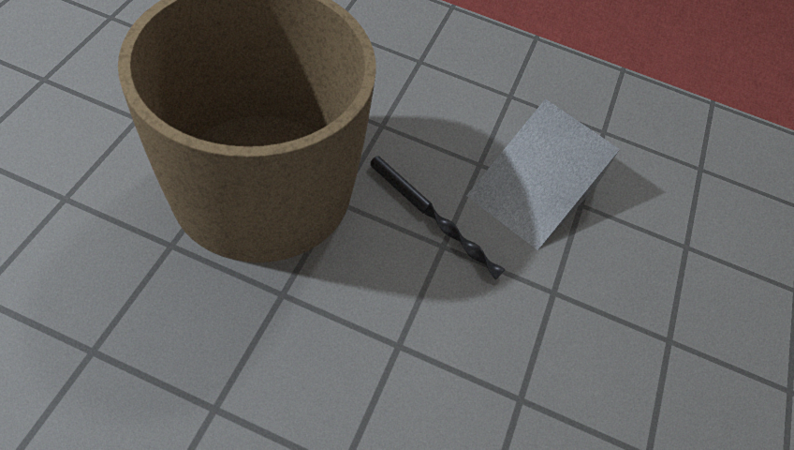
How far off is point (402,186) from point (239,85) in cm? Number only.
8.7
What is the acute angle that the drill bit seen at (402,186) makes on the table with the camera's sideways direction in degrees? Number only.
46
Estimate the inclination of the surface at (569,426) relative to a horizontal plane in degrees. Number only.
0
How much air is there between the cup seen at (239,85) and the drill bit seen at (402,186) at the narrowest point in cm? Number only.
1.0
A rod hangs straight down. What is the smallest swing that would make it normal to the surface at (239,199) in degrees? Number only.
87
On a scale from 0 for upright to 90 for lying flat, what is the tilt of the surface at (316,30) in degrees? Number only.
2
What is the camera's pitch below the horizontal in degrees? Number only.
56
